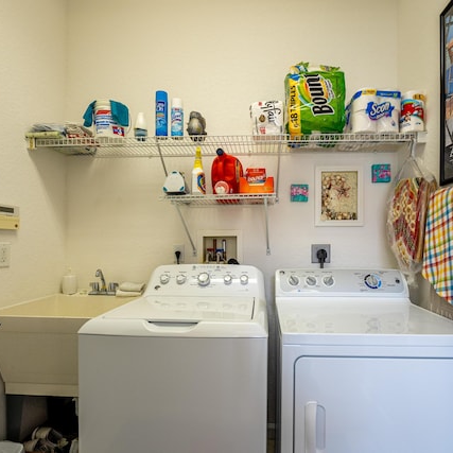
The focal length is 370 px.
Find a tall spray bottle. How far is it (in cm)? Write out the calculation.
Location: (161, 114)
Edges: (160, 90), (161, 137)
Span in the image = sqrt((161 - 160)^2 + (137 - 90)^2) = 47 px
Real span ≈ 23.5 cm
Depth = focal length * real span / span in the image = 370 * 23.5 / 47 = 185.0 cm
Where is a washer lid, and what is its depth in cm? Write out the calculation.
Location: (183, 317)
Edges: (81, 328), (265, 315)
Span in the image = sqrt((265 - 81)^2 + (328 - 315)^2) = 184 px
Real span ≈ 67.9 cm
Depth = focal length * real span / span in the image = 370 * 67.9 / 184 = 136.5 cm
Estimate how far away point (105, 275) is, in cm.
222.3
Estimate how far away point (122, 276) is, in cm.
221.3
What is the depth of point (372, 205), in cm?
209.4
